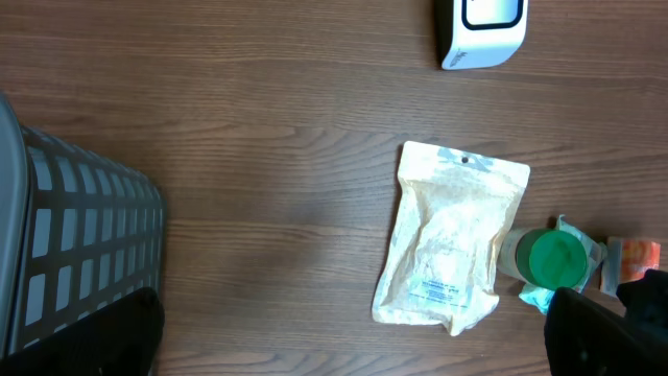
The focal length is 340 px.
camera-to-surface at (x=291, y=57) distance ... 44cm.
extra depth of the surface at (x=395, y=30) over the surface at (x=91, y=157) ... 19cm.
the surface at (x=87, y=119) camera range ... 42cm.
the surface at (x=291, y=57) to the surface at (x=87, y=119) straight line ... 26cm.
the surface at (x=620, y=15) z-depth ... 47cm.
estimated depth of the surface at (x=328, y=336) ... 43cm.
